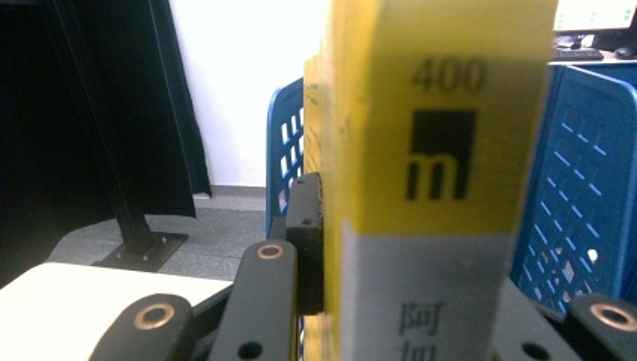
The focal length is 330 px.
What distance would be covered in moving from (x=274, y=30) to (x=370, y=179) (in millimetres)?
1665

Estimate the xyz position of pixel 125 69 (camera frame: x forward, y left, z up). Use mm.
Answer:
(1237, 734, 420)

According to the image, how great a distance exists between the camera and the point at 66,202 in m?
1.338

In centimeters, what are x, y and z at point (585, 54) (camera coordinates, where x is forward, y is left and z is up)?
(127.5, -105.2, 49.2)

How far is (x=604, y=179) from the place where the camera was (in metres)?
0.153

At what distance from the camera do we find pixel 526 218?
0.798ft

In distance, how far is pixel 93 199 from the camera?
56.97 inches

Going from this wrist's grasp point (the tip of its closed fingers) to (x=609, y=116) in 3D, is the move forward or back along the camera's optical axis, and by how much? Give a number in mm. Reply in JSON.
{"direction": "forward", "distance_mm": 39}

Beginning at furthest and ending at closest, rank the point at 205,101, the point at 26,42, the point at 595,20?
the point at 205,101 > the point at 595,20 > the point at 26,42

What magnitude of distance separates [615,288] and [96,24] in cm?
152.5

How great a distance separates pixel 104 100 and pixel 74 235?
0.899m

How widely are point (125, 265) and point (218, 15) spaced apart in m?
1.249

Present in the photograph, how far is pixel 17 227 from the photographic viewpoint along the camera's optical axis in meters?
1.170

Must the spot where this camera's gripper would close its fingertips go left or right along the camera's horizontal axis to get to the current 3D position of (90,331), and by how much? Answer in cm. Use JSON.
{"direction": "left", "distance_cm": 27.6}

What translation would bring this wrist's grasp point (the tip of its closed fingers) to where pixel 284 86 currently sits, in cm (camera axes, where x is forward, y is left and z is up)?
(7.9, 2.8, 6.1)

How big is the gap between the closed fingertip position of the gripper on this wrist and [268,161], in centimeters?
8.2

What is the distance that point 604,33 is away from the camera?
4.399 feet

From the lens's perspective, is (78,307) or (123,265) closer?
(78,307)

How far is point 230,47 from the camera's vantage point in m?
1.615

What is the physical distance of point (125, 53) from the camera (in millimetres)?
1210

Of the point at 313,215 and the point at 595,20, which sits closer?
the point at 313,215

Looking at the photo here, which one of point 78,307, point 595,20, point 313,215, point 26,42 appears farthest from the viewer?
point 595,20

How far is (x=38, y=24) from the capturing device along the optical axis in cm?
115.8

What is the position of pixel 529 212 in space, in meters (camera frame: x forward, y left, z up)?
(0.238, -0.156, -0.024)

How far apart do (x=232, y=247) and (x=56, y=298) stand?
1169 mm

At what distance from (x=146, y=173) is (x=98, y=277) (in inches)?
41.92

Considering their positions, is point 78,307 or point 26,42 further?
point 26,42
